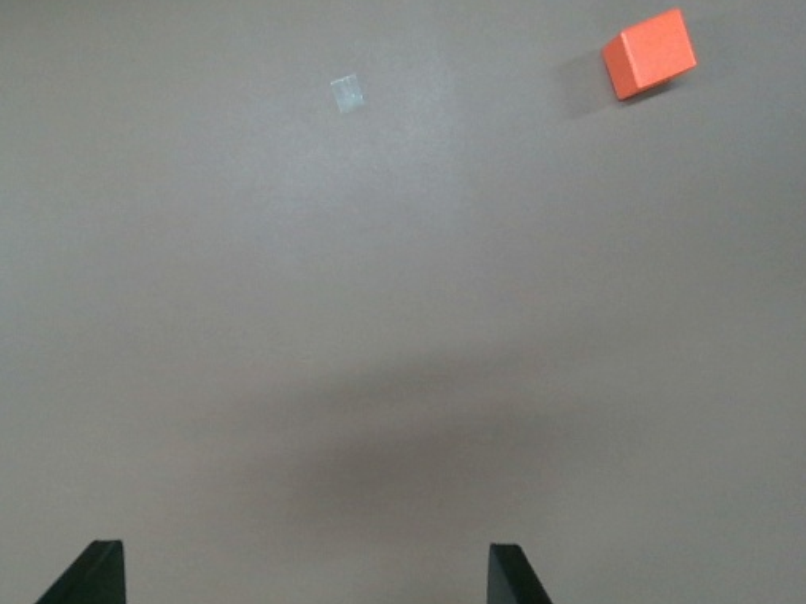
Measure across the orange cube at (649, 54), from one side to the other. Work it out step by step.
Physical size ≈ 5.2 cm
Edge pixels: (636, 24), (661, 82)
Size in the image = √((661 − 636)² + (82 − 24)²) = 63 px
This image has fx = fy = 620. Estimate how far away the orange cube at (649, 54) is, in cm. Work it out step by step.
Distance from the camera = focal length × physical size ÷ size in the image = 620 × 5.2 ÷ 63 = 51.2 cm
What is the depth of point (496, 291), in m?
0.58
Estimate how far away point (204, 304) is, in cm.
60.1
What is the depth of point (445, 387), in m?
0.60
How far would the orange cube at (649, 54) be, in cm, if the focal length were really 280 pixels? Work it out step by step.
Distance from the camera = focal length × physical size ÷ size in the image = 280 × 5.2 ÷ 63 = 23.1 cm
